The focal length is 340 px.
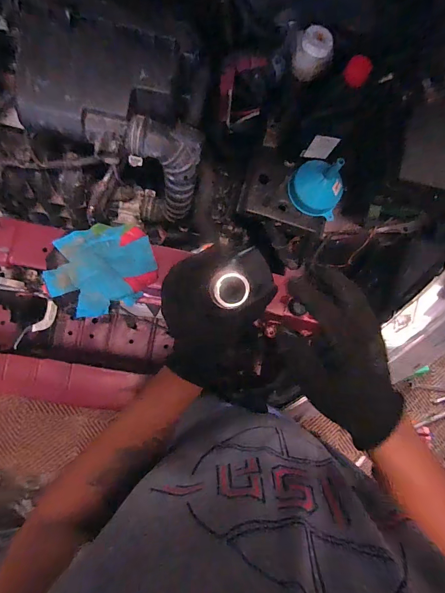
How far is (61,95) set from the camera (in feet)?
1.606

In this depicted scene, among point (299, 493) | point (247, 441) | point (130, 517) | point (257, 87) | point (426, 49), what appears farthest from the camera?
point (257, 87)

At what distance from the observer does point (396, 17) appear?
22.67 inches

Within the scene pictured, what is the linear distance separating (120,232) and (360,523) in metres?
0.482

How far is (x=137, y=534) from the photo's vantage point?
243mm

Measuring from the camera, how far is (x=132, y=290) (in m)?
0.548

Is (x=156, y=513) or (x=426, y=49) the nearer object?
(x=156, y=513)

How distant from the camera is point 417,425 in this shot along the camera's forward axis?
4.701ft

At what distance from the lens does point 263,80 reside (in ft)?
2.375

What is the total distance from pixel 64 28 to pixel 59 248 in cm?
31.1

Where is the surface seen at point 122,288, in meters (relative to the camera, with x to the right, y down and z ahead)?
(-0.164, -0.014, 0.547)

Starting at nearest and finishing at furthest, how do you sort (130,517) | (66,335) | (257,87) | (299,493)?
1. (130,517)
2. (299,493)
3. (257,87)
4. (66,335)

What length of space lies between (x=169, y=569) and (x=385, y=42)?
31.84 inches

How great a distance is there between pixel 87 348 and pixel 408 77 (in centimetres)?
107.2

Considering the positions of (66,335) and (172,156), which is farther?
(66,335)

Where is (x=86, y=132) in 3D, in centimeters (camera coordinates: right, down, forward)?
(-21.4, -25.5, 51.8)

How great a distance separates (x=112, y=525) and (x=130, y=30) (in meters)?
0.599

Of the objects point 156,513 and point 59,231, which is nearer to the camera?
point 156,513

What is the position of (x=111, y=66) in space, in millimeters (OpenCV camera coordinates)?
(-164, -336, 487)

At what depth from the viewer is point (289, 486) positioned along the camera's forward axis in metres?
0.305

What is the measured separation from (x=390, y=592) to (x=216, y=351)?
1.988 feet

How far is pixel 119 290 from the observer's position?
548mm

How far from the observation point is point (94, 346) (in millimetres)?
1094
